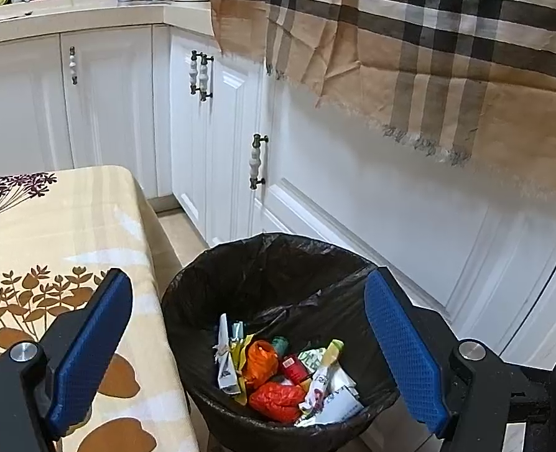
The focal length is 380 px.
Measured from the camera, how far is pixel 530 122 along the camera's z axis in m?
0.274

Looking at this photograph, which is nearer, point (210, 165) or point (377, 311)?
point (377, 311)

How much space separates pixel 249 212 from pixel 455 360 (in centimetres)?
79.8

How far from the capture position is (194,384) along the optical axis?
0.316m

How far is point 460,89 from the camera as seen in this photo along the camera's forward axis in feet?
1.039

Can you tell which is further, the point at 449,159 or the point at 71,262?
the point at 449,159

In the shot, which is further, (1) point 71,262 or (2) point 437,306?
(2) point 437,306

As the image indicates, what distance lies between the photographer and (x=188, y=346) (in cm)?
38.6

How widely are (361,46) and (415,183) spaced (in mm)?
177

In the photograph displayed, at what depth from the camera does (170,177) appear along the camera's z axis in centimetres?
135.8

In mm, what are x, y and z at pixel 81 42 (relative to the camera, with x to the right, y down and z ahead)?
(-576, -527, 925)

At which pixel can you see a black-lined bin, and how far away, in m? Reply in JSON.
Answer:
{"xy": [280, 272], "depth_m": 0.499}

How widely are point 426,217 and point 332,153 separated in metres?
0.188

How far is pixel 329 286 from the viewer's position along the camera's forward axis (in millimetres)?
478

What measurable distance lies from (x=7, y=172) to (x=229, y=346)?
102.7cm

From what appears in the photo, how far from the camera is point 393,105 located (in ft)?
1.260

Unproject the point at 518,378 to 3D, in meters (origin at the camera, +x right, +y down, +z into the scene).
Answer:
(0.057, 0.038, 0.073)

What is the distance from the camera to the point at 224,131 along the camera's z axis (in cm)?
87.9
